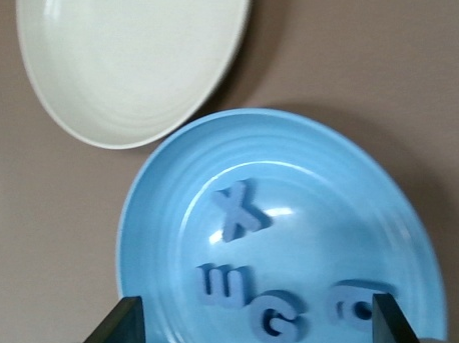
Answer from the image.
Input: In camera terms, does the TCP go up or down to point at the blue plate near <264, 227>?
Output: Up.
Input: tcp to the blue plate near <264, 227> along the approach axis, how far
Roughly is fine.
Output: About 64 mm.
